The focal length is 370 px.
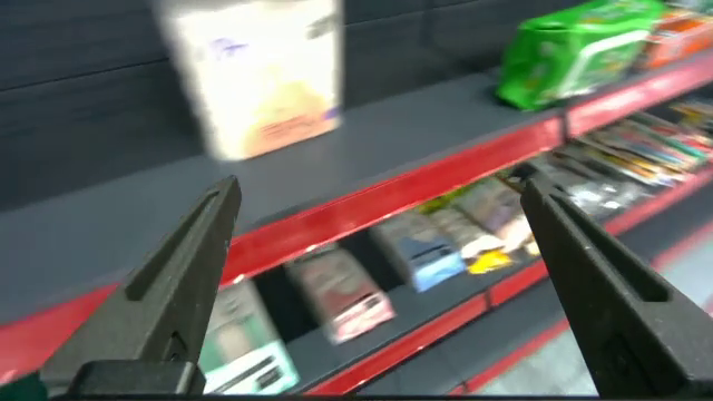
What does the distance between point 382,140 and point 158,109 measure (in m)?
0.34

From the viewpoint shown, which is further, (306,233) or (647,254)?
(647,254)

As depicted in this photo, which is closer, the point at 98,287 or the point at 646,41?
the point at 98,287

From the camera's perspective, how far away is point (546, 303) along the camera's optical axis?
110.4 cm

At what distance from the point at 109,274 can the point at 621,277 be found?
345 millimetres

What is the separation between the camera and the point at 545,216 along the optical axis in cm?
12.0

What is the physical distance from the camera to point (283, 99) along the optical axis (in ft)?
1.23

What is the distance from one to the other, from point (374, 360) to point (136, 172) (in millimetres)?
489

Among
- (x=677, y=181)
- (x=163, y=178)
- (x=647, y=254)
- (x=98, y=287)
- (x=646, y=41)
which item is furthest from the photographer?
(x=647, y=254)

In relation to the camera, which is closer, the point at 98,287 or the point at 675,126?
the point at 98,287

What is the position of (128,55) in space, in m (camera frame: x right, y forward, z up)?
(-0.295, 0.479, 0.203)

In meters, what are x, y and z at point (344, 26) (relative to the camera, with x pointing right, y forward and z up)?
(-0.013, 0.580, 0.291)

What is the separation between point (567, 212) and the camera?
0.12m

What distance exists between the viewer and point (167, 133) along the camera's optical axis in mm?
478

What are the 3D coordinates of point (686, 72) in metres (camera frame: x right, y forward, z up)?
(0.508, 0.549, 0.207)

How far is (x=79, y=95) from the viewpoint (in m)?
0.48

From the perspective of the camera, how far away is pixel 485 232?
0.80 metres

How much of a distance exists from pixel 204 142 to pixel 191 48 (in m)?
0.16

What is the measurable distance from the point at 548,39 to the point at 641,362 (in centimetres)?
41.2

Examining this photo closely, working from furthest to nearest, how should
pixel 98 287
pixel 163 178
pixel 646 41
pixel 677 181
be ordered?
pixel 677 181 → pixel 646 41 → pixel 163 178 → pixel 98 287

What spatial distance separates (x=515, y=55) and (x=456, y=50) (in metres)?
0.21

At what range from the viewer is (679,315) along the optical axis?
0.08 meters

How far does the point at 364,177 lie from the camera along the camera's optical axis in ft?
1.20
